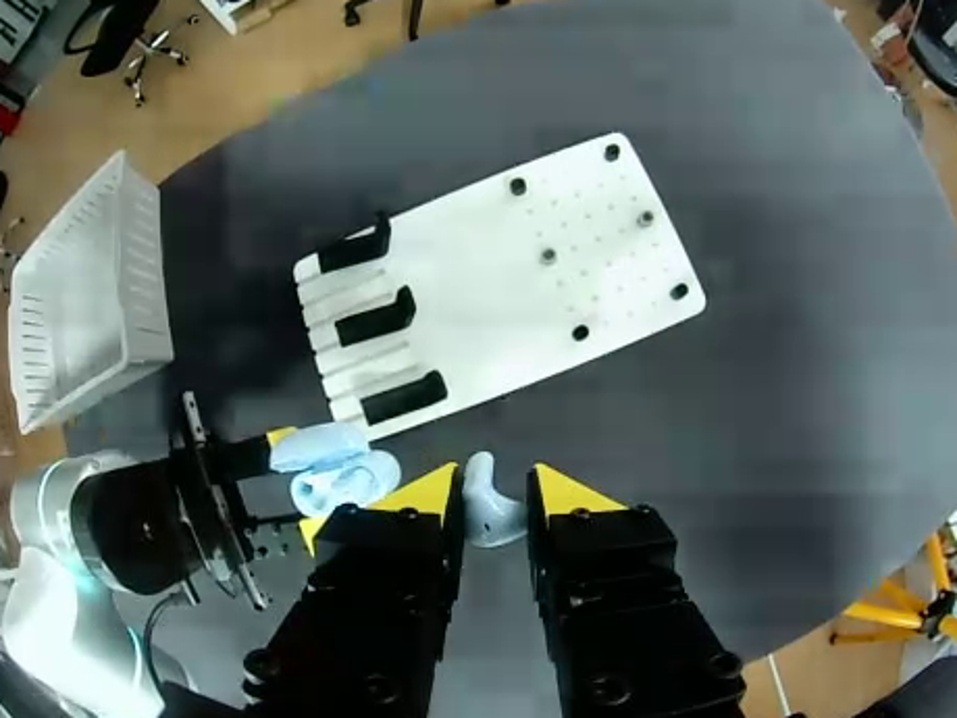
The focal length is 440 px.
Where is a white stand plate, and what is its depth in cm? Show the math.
Location: (546, 265)
Opposite edges: (453, 194), (530, 383)
Size in the image = √((530 − 453)² + (383 − 194)²) = 204 px
Physical size ≈ 15.7 cm
Distance from the camera = focal length × physical size ÷ size in the image = 440 × 15.7 ÷ 204 = 33.9 cm
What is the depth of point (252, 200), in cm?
36.5
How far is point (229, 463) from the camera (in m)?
0.19
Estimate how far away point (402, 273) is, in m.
0.33
